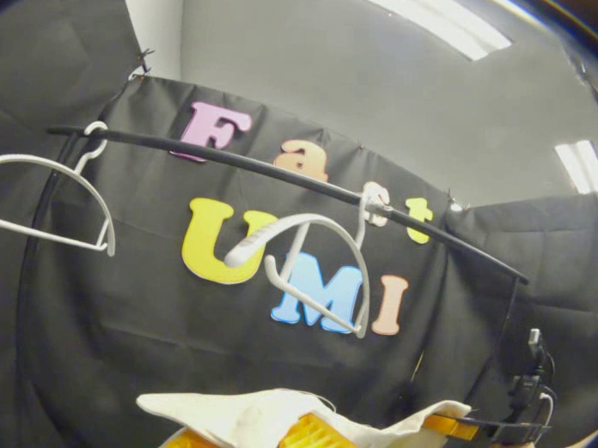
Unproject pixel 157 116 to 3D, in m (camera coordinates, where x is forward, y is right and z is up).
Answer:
(1.015, -0.591, 0.569)

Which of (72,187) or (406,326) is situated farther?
(406,326)

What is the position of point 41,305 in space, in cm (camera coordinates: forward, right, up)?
(57.7, -86.0, -28.2)

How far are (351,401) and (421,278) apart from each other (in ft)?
2.670

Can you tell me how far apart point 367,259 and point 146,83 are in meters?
1.421

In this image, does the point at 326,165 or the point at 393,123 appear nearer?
the point at 326,165

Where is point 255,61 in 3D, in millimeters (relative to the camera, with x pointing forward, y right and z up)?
(2284, -342, 1881)

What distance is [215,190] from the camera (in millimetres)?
1035

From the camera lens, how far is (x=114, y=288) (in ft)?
2.453

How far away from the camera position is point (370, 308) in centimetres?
119.1

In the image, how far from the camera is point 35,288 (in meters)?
0.578

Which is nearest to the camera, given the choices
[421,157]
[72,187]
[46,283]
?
[46,283]

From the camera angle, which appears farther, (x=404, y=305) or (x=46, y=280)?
(x=404, y=305)

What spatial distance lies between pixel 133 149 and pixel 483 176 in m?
3.528

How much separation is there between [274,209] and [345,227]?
13.33 inches

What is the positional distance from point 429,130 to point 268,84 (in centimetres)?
179.3

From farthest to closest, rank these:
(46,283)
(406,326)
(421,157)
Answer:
(421,157)
(406,326)
(46,283)

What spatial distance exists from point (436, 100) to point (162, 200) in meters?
2.509

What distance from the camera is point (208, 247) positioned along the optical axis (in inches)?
37.48

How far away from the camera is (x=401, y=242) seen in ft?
4.405

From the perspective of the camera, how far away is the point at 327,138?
135.7 centimetres

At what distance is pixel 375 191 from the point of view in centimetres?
137.2

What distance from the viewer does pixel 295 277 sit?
1.079 meters
